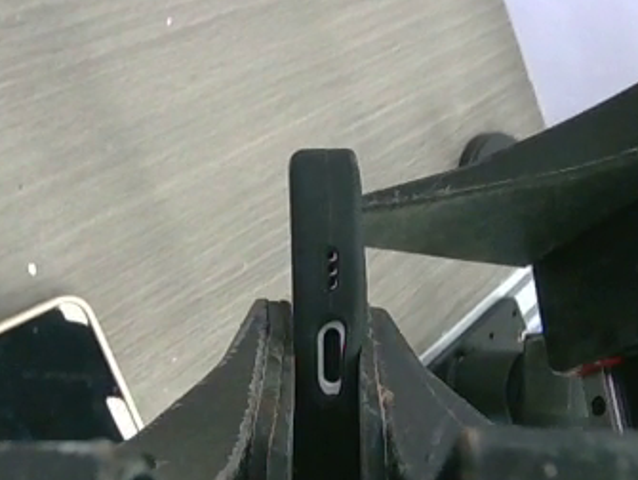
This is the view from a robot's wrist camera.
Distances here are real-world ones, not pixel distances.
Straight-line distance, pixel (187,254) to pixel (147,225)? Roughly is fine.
0.03 meters
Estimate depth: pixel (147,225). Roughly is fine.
0.43 meters
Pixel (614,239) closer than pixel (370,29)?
Yes
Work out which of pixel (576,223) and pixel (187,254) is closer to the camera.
Pixel (576,223)
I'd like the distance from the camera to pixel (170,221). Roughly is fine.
0.44 meters
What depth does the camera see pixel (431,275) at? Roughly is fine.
0.59 meters
